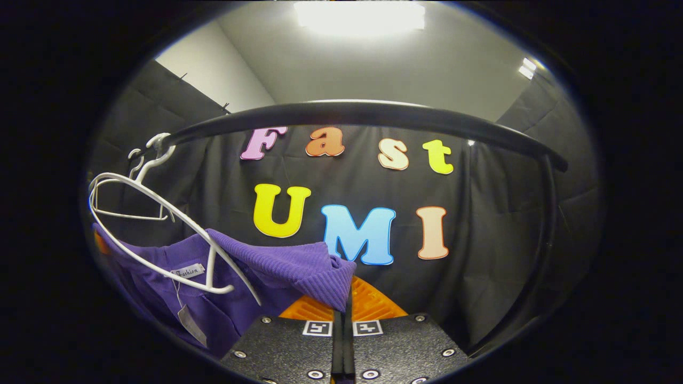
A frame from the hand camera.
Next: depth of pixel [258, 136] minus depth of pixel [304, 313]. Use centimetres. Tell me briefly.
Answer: Relative to the camera, pixel [258, 136] is deeper than pixel [304, 313] by 90.3 cm.
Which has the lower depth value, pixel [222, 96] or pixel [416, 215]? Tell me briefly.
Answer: Of the two, pixel [222, 96] and pixel [416, 215], the one nearest the camera is pixel [416, 215].
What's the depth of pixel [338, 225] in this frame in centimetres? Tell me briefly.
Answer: Looking through the camera, pixel [338, 225] is about 77.8 cm away.
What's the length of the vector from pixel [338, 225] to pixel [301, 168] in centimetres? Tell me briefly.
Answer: Pixel [338, 225] and pixel [301, 168] are 39.8 cm apart.
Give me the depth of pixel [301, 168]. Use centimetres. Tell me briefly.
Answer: Looking through the camera, pixel [301, 168] is about 89.7 cm away.
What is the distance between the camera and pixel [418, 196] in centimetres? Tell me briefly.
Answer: Looking through the camera, pixel [418, 196] is about 80.4 cm away.
